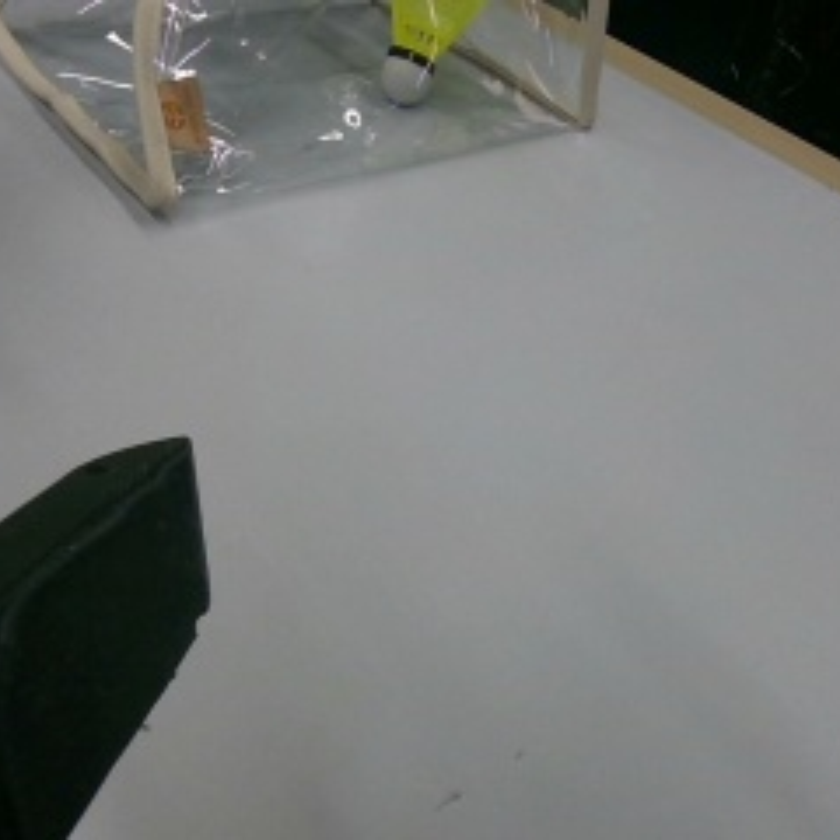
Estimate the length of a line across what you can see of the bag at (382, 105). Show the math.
Real size ≈ 26.9 cm
Edge pixels: (50, 105), (593, 105)
Apparent size = 593 - 50 = 543 px
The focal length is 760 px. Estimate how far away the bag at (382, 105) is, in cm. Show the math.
Depth = focal length × real size / apparent size = 760 × 26.9 / 543 = 37.7 cm
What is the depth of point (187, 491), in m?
0.081
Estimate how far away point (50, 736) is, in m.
0.060
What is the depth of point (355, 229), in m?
0.323
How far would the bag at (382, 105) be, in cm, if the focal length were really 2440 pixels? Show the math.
Depth = focal length × real size / apparent size = 2440 × 26.9 / 543 = 120.9 cm
